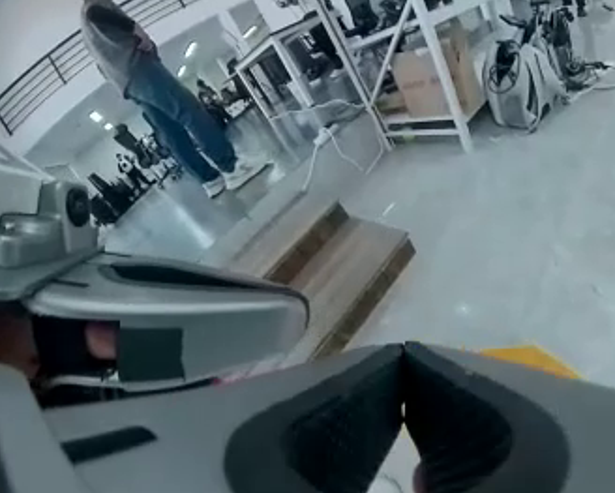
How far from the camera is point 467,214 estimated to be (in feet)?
3.10

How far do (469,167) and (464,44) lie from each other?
0.58 metres

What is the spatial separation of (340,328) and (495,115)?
1269 mm

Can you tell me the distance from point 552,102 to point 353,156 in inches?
45.16

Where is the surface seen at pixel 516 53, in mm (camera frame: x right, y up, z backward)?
(913, 909, -878)

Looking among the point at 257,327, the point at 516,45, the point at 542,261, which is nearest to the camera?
the point at 257,327

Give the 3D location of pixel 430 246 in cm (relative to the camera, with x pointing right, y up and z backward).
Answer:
(44.2, -0.7, -96.8)

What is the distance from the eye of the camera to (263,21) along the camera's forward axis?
5.89 m

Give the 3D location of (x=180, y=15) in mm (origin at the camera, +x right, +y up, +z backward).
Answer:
(-3156, 4778, -5174)

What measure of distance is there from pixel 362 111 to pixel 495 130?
30.25 inches

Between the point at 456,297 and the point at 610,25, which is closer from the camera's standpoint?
the point at 456,297

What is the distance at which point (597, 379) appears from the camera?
15.31 inches

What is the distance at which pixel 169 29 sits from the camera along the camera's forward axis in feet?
17.06

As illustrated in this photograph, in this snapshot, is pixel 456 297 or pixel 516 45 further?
pixel 516 45

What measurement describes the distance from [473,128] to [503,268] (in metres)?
0.99

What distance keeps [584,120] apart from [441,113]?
2.352 feet

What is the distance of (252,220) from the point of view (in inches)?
55.31

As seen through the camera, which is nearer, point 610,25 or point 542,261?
point 542,261

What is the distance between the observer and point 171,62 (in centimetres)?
555.1

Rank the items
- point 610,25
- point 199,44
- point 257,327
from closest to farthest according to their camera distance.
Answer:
point 257,327
point 610,25
point 199,44

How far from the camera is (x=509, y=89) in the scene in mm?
920

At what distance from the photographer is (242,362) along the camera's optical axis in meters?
0.12

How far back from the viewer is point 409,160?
1.45m
